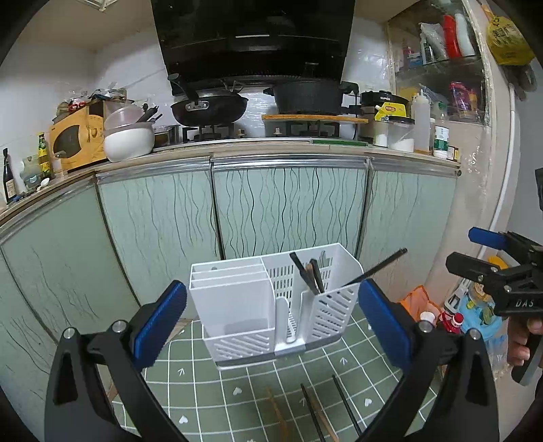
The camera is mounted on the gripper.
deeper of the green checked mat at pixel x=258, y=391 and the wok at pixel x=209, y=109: wok
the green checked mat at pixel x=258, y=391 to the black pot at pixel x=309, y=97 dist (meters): 0.86
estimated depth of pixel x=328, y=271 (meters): 0.36
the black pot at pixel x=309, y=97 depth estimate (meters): 0.66
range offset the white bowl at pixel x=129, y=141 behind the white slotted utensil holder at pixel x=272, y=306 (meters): 0.24
